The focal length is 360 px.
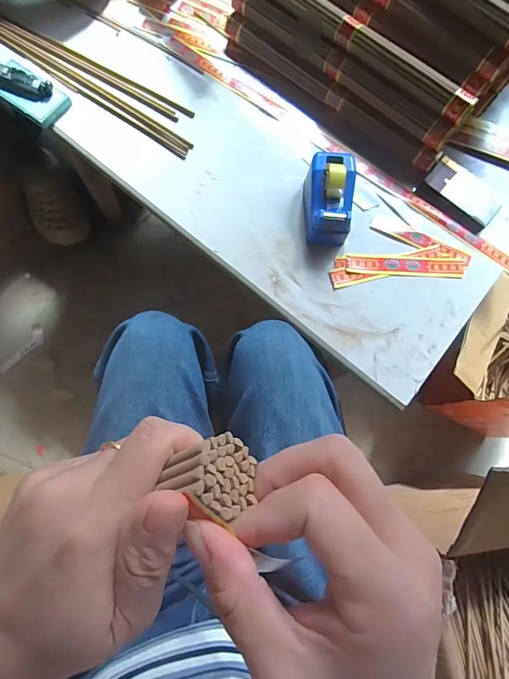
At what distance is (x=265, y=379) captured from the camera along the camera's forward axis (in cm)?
40.4

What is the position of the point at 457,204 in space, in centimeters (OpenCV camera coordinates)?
(26.6, -17.7, 47.7)

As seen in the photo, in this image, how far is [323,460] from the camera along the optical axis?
0.443 ft

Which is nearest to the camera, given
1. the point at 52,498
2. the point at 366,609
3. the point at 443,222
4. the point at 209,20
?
the point at 366,609

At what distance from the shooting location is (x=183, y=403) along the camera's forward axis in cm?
41.2

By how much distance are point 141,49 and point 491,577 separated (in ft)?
2.920

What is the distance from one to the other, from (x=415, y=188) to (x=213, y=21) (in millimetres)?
388

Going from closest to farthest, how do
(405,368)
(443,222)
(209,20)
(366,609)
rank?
(366,609), (405,368), (443,222), (209,20)

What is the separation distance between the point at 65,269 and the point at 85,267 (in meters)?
0.052

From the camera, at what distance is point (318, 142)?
49.6 centimetres

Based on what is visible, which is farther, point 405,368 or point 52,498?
point 405,368

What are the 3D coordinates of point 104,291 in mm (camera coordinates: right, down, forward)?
(-360, -114, 870)

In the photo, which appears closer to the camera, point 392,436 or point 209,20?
point 209,20

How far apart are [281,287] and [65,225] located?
0.678 metres

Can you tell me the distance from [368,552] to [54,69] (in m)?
0.664

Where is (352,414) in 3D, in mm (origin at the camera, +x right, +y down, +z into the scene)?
(235, 179, 868)

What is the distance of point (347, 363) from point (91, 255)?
71.6cm

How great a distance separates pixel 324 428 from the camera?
1.322ft

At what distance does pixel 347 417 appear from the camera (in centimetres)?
87.4

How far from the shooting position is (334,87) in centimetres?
48.7

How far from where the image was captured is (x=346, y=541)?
0.115m

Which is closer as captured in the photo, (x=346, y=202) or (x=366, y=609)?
(x=366, y=609)

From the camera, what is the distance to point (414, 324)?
0.446 m
